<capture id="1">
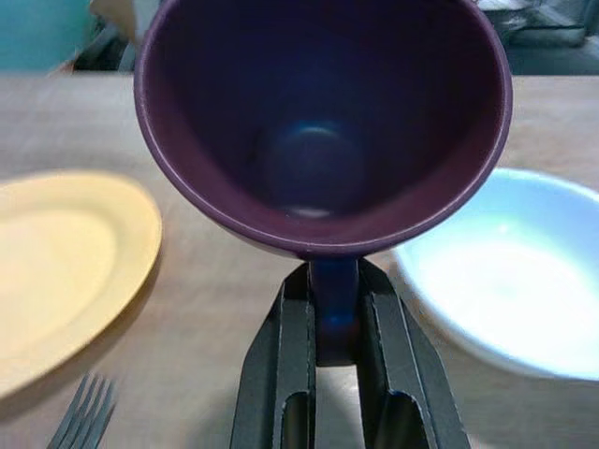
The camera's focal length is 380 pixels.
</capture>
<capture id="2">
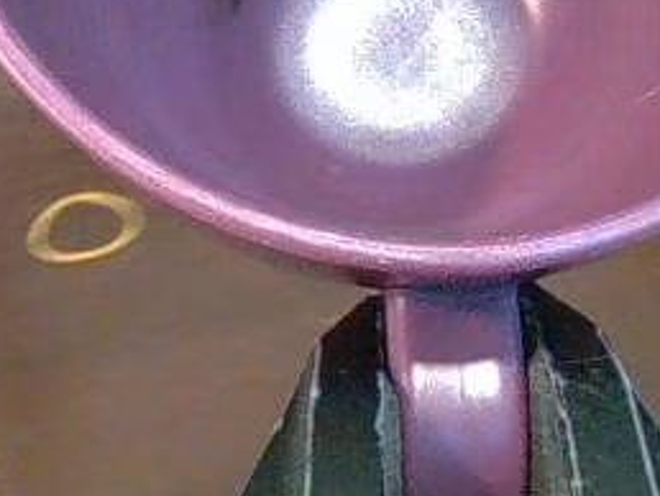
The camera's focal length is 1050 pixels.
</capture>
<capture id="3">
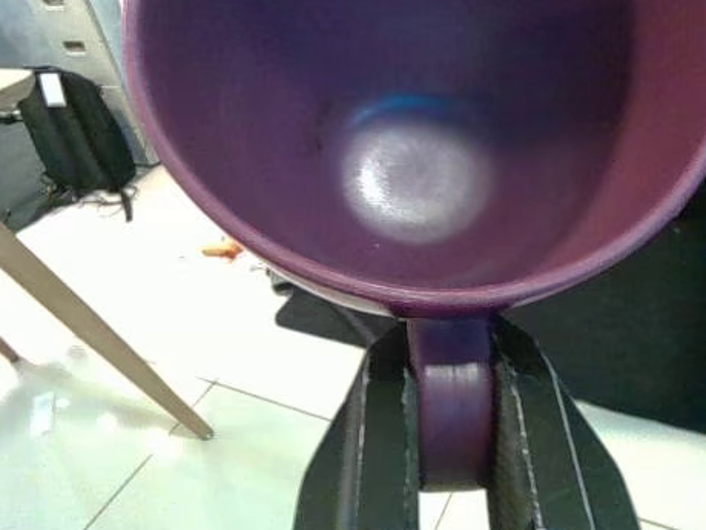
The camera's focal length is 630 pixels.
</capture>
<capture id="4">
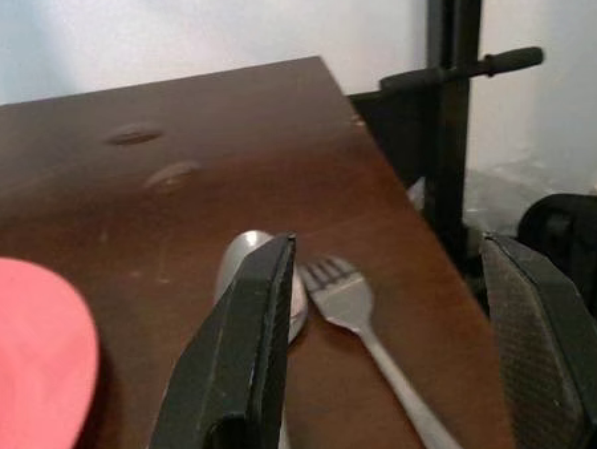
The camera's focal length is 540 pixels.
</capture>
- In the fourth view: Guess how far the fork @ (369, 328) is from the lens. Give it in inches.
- 9.5 in
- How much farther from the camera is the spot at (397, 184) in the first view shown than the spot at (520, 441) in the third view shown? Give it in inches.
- 1.8 in
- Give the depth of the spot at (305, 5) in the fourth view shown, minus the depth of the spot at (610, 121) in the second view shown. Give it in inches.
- 25.3 in
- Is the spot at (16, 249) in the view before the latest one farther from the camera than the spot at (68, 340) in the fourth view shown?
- yes
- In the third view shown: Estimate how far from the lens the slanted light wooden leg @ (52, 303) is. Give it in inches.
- 35.3 in
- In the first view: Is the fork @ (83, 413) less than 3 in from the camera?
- no
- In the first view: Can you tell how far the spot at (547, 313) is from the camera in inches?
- 8.6 in
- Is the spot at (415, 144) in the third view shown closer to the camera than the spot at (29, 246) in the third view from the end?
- yes
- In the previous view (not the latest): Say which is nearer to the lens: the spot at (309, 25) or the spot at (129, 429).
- the spot at (309, 25)
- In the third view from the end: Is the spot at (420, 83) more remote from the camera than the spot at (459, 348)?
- yes
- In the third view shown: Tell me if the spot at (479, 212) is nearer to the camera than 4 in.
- no
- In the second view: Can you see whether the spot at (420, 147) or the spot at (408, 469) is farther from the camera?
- the spot at (420, 147)
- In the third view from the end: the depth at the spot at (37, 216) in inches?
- 15.3 in
